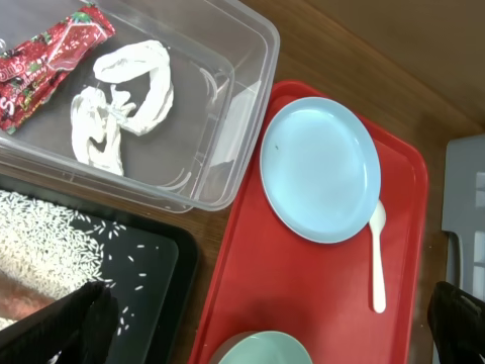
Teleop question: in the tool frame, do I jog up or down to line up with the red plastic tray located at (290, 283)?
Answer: It's down in the gripper's frame.
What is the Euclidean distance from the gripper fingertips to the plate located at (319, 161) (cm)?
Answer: It's 34.5cm.
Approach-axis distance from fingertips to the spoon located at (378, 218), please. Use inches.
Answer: Estimated 12.6in.
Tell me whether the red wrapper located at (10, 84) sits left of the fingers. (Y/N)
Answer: Y
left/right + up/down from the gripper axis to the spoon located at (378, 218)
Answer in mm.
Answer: Shift 149mm to the right and 174mm down.
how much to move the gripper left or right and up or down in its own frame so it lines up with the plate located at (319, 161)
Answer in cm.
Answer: You'd move 6.2cm to the right and 9.1cm down.
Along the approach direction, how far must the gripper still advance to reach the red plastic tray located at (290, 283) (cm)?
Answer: About 22.5cm, forward only.
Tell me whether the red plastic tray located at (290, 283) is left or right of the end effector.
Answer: The red plastic tray located at (290, 283)? right.
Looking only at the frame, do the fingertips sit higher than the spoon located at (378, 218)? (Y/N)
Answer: N.
